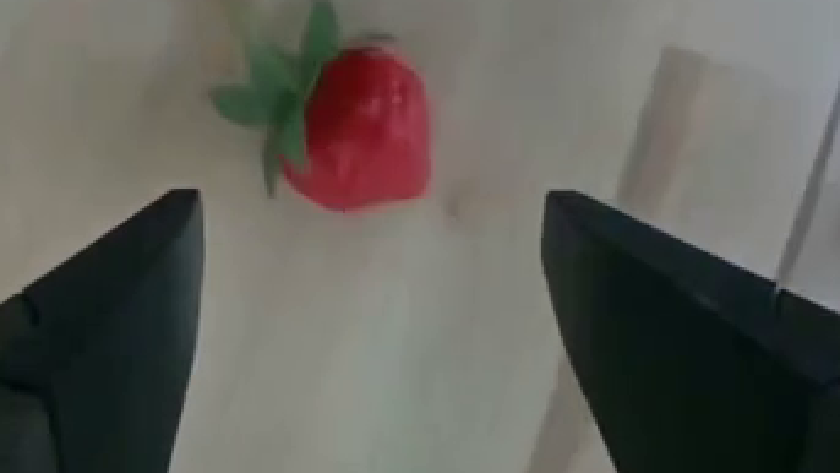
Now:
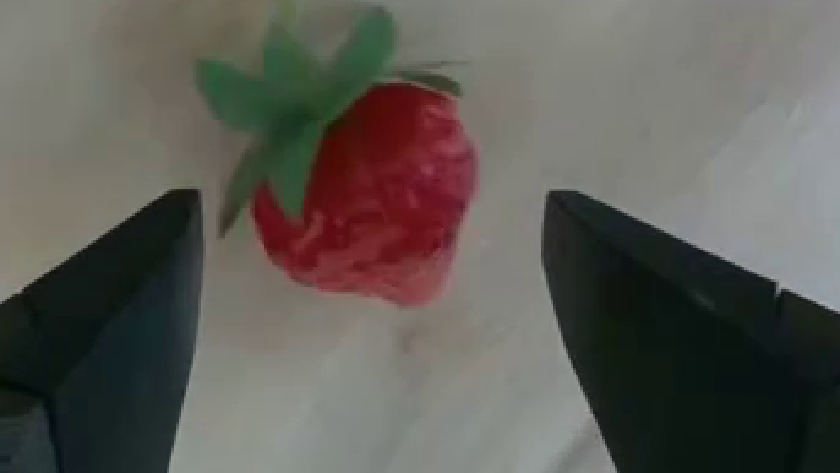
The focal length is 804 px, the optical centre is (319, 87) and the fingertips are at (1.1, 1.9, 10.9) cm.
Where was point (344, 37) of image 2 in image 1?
[301, 32]
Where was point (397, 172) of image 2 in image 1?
[372, 112]
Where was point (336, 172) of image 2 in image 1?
[326, 130]
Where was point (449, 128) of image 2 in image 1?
[395, 67]
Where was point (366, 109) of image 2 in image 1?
[329, 79]
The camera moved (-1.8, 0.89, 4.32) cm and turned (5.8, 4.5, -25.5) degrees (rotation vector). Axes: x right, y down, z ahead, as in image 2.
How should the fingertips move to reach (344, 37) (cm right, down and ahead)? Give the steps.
Match in image 1: (301, 32)
Lens distortion: small
Without the rotation = (301, 32) rotated by (-5.8, -4.5, 25.5) degrees = (247, 95)
Disparity in x = 247 − 344 = -97 px
Pixels from centre = 247 − 319 = -72 px
Depth = (focal length × move right − pixels from centre × move ahead) / disparity = (804 × (-1.8) − (-72) × 4.32) / (-97) = (-1447.2 − (-311.04)) / (-97) = -1136.16 / (-97) = 11.7 cm
Right of the camera = (x − centre x) × depth / focal length = (344 − 319) × 11.7 / 804 = 0.4 cm
Down from the camera = (y − centre y) × depth / focal length = (37 − 87) × 11.7 / 804 = -0.7 cm
From the fingertips = (right, down, depth) − fingertips = (0.4, -0.7, 11.7) − (1.1, 1.9, 10.9) = (-0.7, -2.6, 0.8) cm
Is that point where the fingertips would close? no
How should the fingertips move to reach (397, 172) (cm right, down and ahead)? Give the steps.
Match in image 1: (372, 112)
Lens distortion: small
Without the rotation = (372, 112) rotated by (-5.8, -4.5, 25.5) degrees = (277, 198)
Disparity in x = 277 − 397 = -120 px
Pixels from centre = 277 − 319 = -42 px
Depth = (focal length × move right − pixels from centre × move ahead) / disparity = (804 × (-1.8) − (-42) × 4.32) / (-120) = (-1447.2 − (-181.44)) / (-120) = -1265.76 / (-120) = 10.5 cm
Right of the camera = (x − centre x) × depth / focal length = (397 − 319) × 10.5 / 804 = 1.0 cm
Down from the camera = (y − centre y) × depth / focal length = (172 − 87) × 10.5 / 804 = 1.1 cm
From the fingertips = (right, down, depth) − fingertips = (1.0, 1.1, 10.5) − (1.1, 1.9, 10.9) = (-0.1, -0.8, -0.4) cm
Is that point where the fingertips would close? yes
